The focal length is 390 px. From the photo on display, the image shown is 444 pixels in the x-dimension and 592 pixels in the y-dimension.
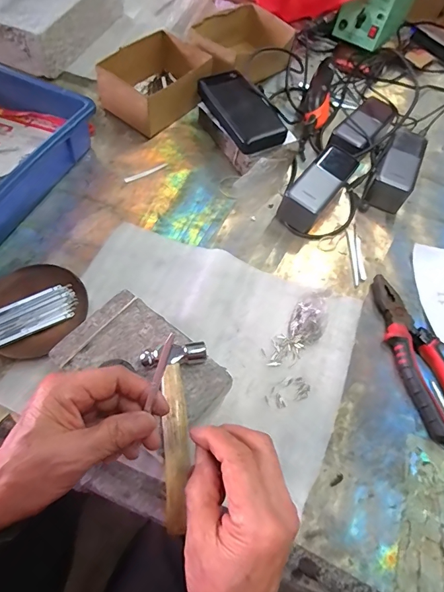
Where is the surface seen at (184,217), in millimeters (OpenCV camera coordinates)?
(-52, -110, 539)

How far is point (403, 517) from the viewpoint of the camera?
0.40 metres

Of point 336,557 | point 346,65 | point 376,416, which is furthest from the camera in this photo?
point 346,65

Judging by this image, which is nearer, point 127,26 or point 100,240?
point 100,240

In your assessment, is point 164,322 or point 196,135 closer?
point 164,322

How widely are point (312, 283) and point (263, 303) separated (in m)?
0.07

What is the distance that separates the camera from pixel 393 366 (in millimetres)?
478

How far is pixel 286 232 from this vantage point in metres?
0.56

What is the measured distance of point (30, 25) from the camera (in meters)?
0.58

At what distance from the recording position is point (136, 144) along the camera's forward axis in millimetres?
605

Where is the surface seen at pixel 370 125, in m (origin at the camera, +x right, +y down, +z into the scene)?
(0.230, -0.264, 0.607)

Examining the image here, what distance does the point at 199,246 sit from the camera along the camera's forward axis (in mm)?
519

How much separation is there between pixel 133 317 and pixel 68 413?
157mm

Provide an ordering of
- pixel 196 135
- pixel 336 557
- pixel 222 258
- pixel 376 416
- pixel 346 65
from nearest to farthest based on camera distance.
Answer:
1. pixel 336 557
2. pixel 376 416
3. pixel 222 258
4. pixel 196 135
5. pixel 346 65

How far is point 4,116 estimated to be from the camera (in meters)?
0.59

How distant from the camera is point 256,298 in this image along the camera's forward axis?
0.49 metres

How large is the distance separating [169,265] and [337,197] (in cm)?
27.4

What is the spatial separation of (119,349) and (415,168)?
48.2cm

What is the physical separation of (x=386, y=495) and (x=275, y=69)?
0.67 metres

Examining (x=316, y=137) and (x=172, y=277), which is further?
(x=316, y=137)

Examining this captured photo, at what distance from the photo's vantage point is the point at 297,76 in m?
0.72

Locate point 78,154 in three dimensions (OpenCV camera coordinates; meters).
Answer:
(-0.210, -0.209, 0.564)

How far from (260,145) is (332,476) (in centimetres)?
42.1
